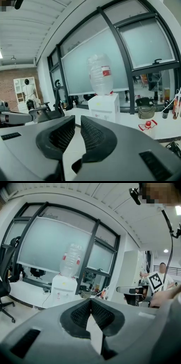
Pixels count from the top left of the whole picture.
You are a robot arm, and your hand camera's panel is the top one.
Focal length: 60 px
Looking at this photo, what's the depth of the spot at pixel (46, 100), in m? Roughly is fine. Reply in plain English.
In this image, the depth of the spot at pixel (46, 100) is roughly 2.41m.

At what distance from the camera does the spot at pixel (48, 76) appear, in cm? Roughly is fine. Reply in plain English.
Along the camera's viewing axis, the spot at pixel (48, 76) is 214cm out.

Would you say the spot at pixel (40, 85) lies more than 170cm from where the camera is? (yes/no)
Yes

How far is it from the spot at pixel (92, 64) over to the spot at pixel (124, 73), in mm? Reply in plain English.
The vector from the spot at pixel (92, 64) to the spot at pixel (124, 73) has a length of 670mm.

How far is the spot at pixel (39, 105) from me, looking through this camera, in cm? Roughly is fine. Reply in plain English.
The estimated depth of the spot at pixel (39, 105) from the camera is 198cm.

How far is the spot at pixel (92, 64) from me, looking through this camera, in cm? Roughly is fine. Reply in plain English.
The estimated depth of the spot at pixel (92, 64) from the camera is 61cm.

